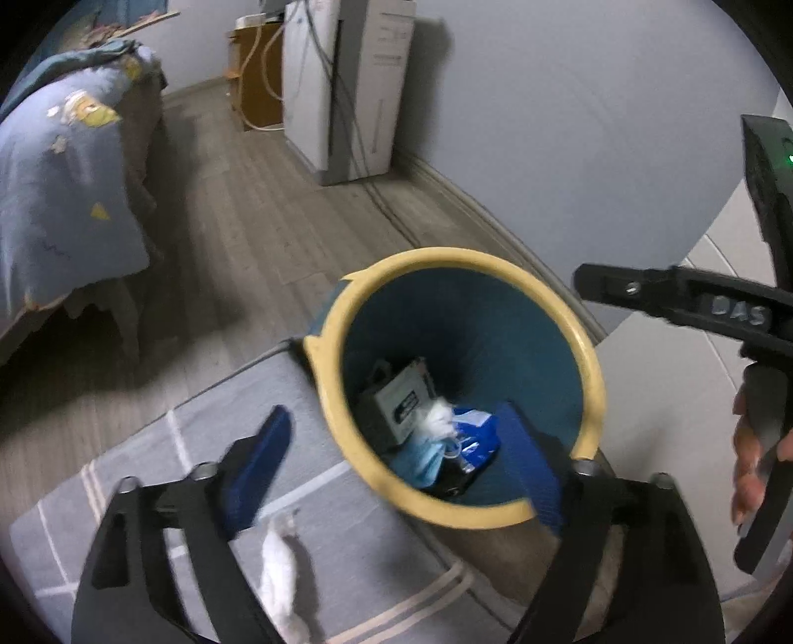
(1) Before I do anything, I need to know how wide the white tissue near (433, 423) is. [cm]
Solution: approximately 4.7 centimeters
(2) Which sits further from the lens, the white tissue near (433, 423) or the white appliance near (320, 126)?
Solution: the white appliance
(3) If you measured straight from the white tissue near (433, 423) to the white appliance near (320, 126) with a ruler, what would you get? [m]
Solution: approximately 0.737 meters
